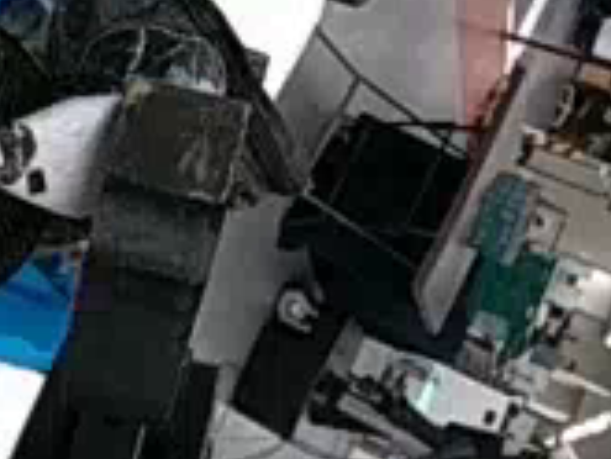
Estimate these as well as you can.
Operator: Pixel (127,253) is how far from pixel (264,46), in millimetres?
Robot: 574
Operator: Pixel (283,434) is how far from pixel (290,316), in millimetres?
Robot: 480
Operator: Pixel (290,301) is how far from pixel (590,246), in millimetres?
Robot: 4548
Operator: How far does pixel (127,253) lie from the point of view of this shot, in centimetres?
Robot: 16.7
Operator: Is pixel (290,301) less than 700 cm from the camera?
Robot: Yes.
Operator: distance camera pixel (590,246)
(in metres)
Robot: 7.156
